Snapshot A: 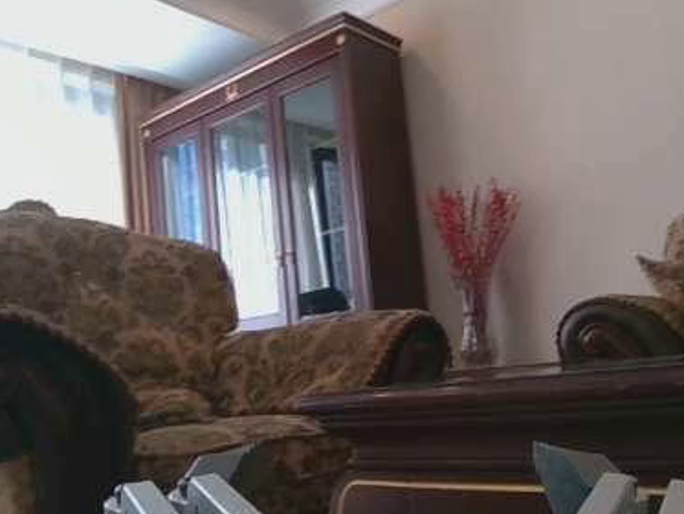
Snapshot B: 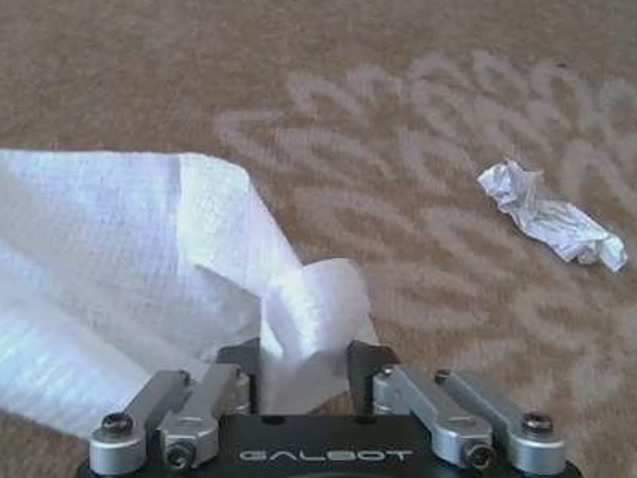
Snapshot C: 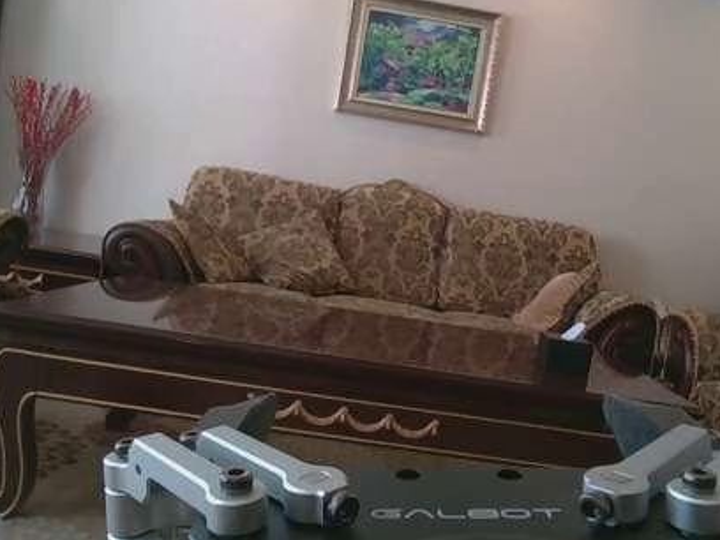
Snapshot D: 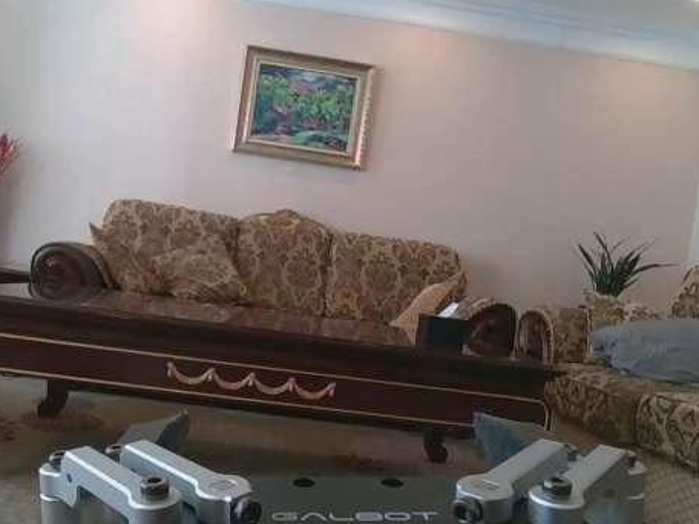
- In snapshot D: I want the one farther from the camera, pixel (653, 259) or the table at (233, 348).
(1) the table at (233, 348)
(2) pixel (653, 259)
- (2) pixel (653, 259)
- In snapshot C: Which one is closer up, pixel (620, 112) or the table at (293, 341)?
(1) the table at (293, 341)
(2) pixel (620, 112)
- (1) the table at (293, 341)
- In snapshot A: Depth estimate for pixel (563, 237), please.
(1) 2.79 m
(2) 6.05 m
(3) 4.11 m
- (1) 2.79 m
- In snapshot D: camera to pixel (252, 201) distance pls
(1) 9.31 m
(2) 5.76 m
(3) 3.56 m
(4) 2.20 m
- (3) 3.56 m
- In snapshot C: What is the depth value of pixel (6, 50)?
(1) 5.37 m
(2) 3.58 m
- (2) 3.58 m
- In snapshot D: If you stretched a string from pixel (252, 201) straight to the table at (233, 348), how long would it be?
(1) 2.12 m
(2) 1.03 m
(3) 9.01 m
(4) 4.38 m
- (1) 2.12 m
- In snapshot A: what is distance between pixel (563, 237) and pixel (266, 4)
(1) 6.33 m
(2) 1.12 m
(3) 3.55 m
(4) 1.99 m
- (4) 1.99 m
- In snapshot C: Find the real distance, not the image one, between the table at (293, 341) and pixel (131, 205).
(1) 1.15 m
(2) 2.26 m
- (2) 2.26 m
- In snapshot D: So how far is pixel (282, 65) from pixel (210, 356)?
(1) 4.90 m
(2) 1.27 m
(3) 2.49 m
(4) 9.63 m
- (3) 2.49 m
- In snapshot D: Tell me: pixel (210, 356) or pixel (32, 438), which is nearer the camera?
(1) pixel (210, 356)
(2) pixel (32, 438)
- (1) pixel (210, 356)
